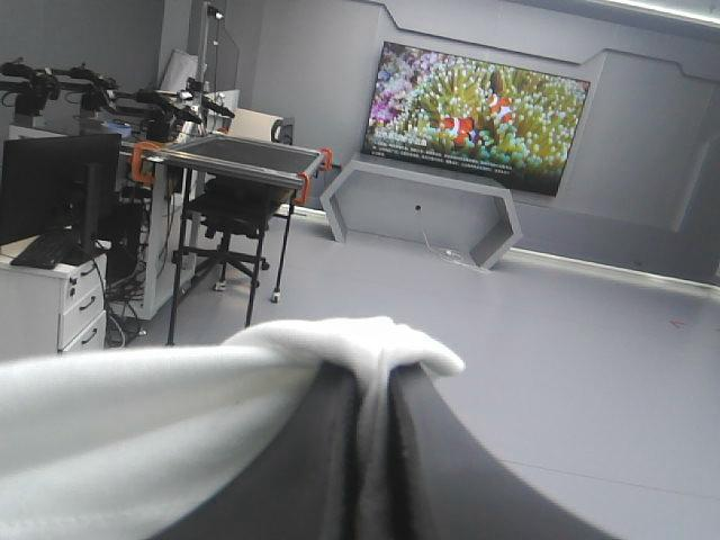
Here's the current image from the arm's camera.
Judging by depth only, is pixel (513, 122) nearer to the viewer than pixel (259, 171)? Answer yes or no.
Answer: no
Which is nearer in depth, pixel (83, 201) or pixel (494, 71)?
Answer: pixel (83, 201)
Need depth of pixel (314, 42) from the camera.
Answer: about 4.45 m
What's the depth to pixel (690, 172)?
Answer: about 4.31 m
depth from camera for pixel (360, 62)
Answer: about 4.46 m
